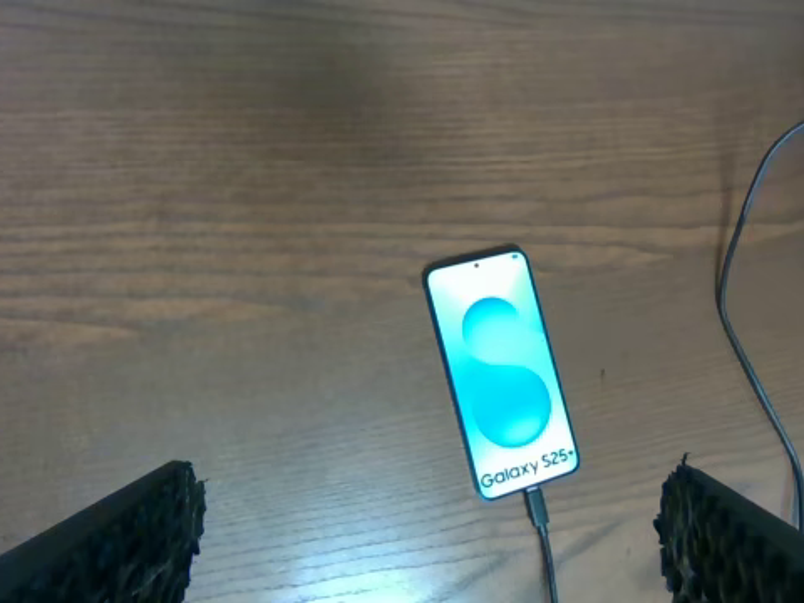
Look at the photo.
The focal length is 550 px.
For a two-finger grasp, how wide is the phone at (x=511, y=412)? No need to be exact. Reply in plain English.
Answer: It's about 7 cm across.
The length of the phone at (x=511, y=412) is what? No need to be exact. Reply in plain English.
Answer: It measures roughly 16 cm.
